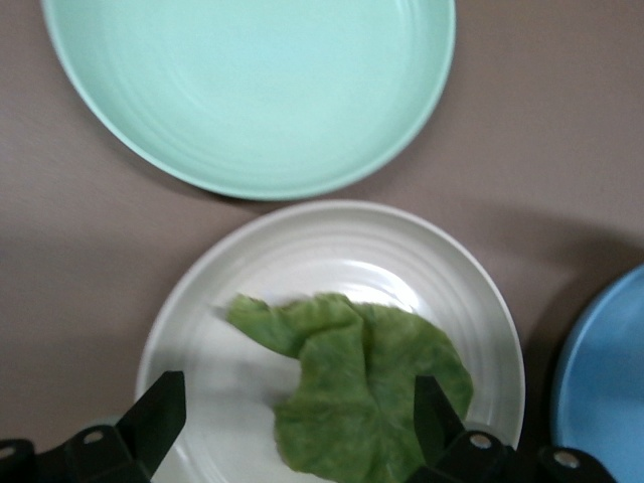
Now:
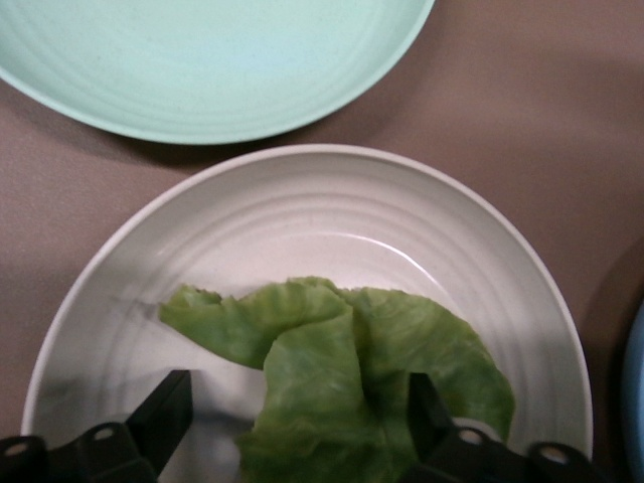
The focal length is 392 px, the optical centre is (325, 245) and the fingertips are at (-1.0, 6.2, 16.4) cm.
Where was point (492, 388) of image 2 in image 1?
[458, 380]
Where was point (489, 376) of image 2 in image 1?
[456, 371]
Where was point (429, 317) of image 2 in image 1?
[416, 327]
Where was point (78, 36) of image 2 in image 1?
[171, 105]
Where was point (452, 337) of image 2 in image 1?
[431, 342]
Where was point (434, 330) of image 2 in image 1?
[419, 337]
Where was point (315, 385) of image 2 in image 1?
[334, 372]
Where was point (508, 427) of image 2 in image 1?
[467, 408]
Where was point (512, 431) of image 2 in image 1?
[469, 410]
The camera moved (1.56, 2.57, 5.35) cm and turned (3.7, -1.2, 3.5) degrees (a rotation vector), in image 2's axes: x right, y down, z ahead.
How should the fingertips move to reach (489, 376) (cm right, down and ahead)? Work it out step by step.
Same point in image 1: (456, 371)
Lens distortion: small, but the point shifts too little to triangulate reliably
Estimated depth ≈ 15.5 cm
Right of the camera = (x - centre x) * depth / focal length = (489 - 325) * 15.5 / 392 = 6.5 cm
Down from the camera = (y - centre y) * depth / focal length = (376 - 245) * 15.5 / 392 = 5.2 cm
Offset = (right, down, depth) - fingertips = (6.5, 5.2, 15.5) - (-1.0, 6.2, 16.4) = (7.5, -1.0, -0.9) cm
Between the fingers? no
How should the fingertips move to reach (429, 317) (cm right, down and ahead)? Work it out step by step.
Same point in image 1: (416, 327)
Lens distortion: small
With the camera's turn undone = (416, 327) rotated by (-3.7, 1.2, -3.5) degrees = (432, 348)
Parallax in y = 348 - 317 = 31 px
Pixels from centre = 348 - 245 = 103 px
Depth = (focal length * move down - pixels from centre * move ahead) / parallax = (392 * 2.57 - 103 * 5.35) / 31 = (1007.44 - 551.05) / 31 = 456.39 / 31 = 14.7 cm
Right of the camera = (x - centre x) * depth / focal length = (429 - 325) * 14.7 / 392 = 3.9 cm
Down from the camera = (y - centre y) * depth / focal length = (317 - 245) * 14.7 / 392 = 2.7 cm
Offset = (right, down, depth) - fingertips = (3.9, 2.7, 14.7) - (-1.0, 6.2, 16.4) = (4.9, -3.5, -1.7) cm
Between the fingers? no
